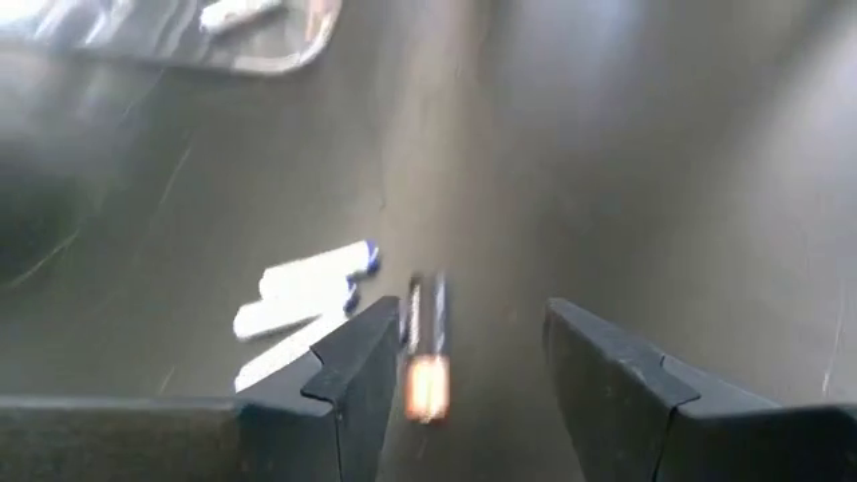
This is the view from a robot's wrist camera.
how far left or right do the fingers have to go to be in line with the dark copper-ended battery Approximately 0.012 m left.
Does the TCP fall short of the dark copper-ended battery after 0.07 m along its heading? Write 1 for yes and 0 for no. 0
vertical distance from gripper axis to the dark copper-ended battery (gripper frame)? Roughly 0.032 m down.
